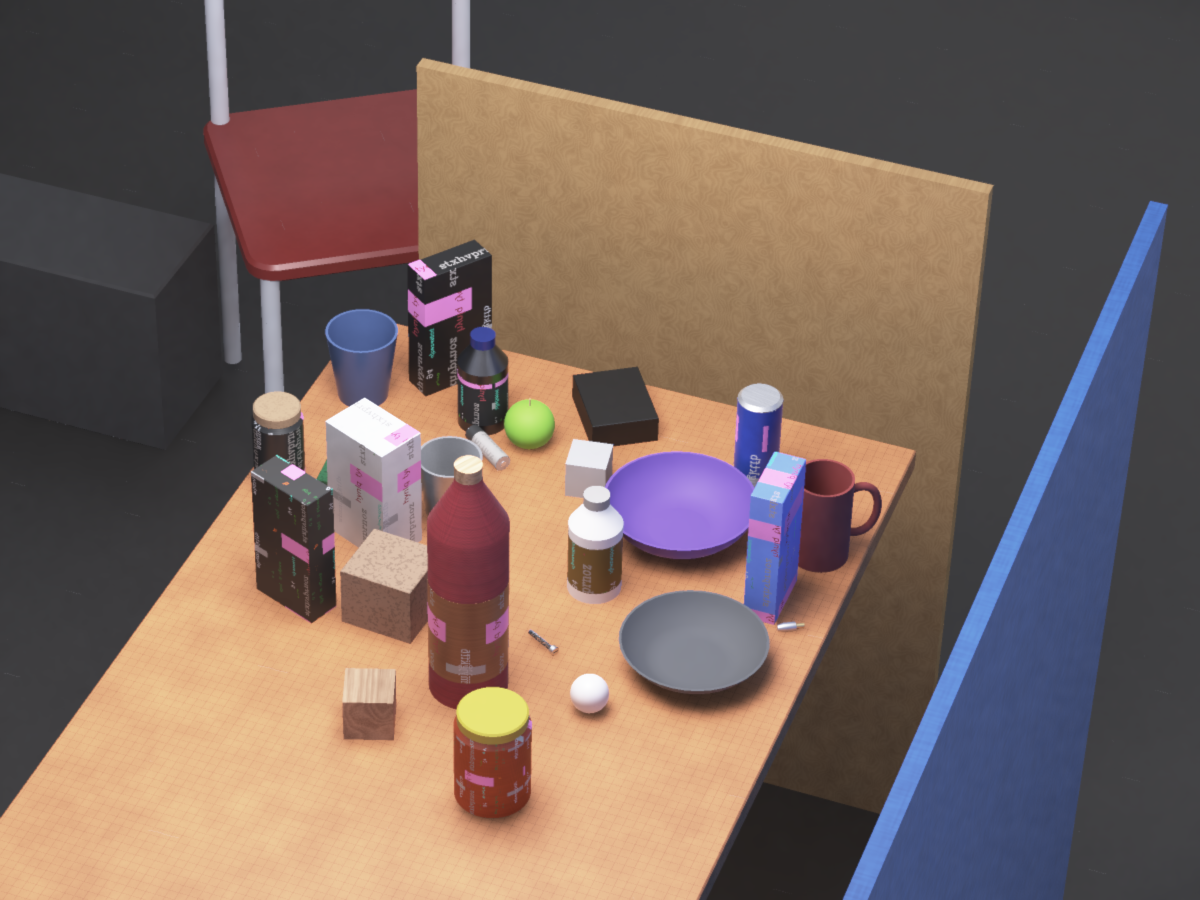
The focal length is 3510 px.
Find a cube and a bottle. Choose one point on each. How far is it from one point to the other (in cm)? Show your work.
Cube: at (369, 704), depth: about 376.4 cm
Bottle: at (595, 549), depth: about 392.8 cm
Offset in the image plane: about 29.1 cm
Depth offset = 392.8 - 376.4 = 16.4 cm
Straight-line distance = sqrt(offset in the image plane^2 + depth offset^2) = sqrt(29.1^2 + 16.4^2) = 33.4 cm
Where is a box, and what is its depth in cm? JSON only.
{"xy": [446, 312], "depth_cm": 421.1}
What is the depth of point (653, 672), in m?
3.88
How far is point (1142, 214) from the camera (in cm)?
604.6
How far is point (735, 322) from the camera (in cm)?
446.2
